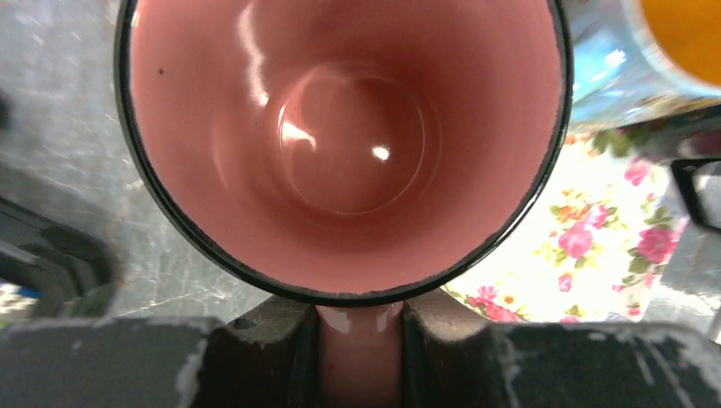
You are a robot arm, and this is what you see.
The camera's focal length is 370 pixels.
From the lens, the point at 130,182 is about 9 inches away.
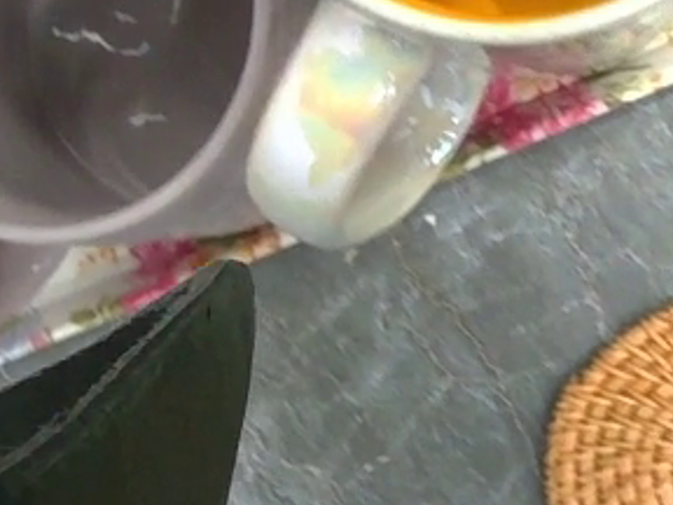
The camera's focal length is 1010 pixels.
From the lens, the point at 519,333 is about 10 inches away.
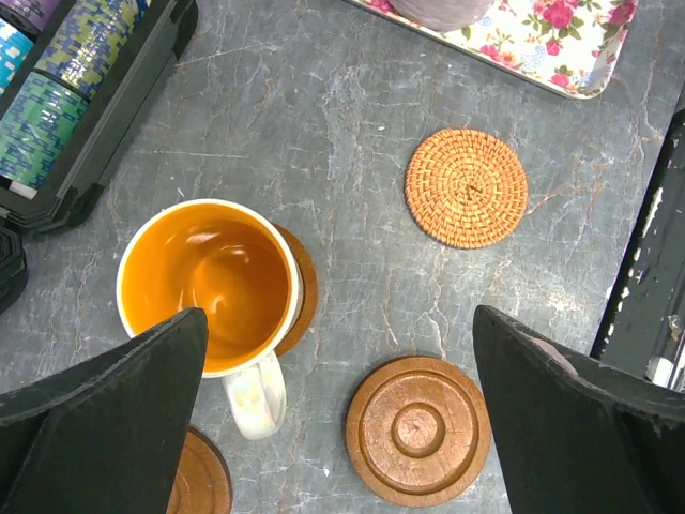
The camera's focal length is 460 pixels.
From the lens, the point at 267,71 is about 15 inches away.
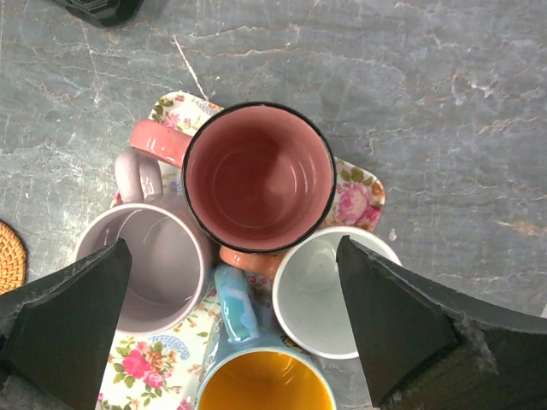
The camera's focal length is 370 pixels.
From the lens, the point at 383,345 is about 4 inches away.
